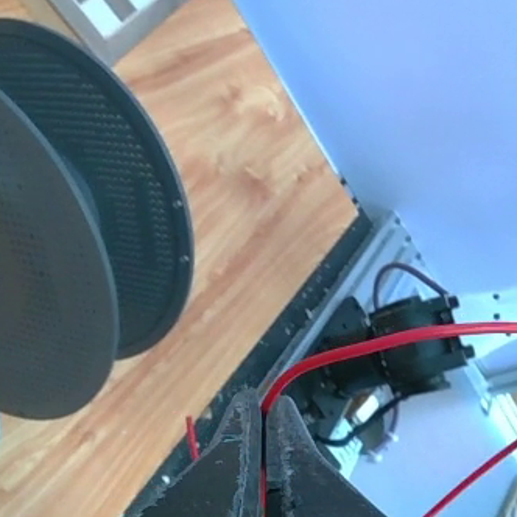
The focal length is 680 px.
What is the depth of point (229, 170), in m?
0.683
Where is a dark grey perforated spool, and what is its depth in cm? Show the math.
Location: (70, 95)
Endpoints: (9, 20), (178, 313)
Span in pixels = √((178 − 9)² + (313 − 20)²) = 338 px
Physical span ≈ 15.5 cm
Distance from the camera = focal length × physical span / span in pixels = 680 × 15.5 / 338 = 31.2 cm
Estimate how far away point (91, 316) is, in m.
0.305
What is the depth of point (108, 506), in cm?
47.0
